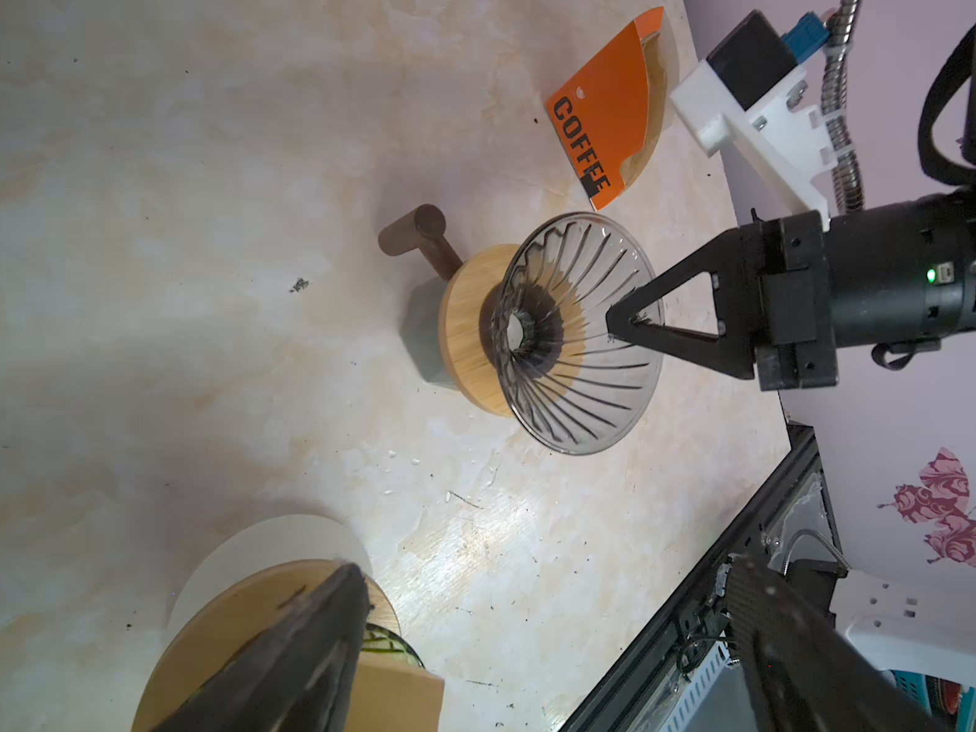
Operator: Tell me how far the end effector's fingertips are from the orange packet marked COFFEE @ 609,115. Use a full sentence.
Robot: The Euclidean distance from the gripper fingertips to the orange packet marked COFFEE @ 609,115 is 384 millimeters.
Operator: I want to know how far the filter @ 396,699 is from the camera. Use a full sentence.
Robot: Along the camera's viewing axis, the filter @ 396,699 is 162 millimeters out.
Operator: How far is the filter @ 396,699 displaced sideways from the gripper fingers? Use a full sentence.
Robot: In the left-right direction, the filter @ 396,699 is displaced from the claw by 57 millimeters to the left.
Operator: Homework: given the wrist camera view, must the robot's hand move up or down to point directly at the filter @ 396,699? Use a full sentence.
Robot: In the wrist camera frame, the gripper points at the filter @ 396,699 by going down.
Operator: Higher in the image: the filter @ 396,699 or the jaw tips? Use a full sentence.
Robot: The jaw tips are higher in the image.
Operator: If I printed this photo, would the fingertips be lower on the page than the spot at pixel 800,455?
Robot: Yes.
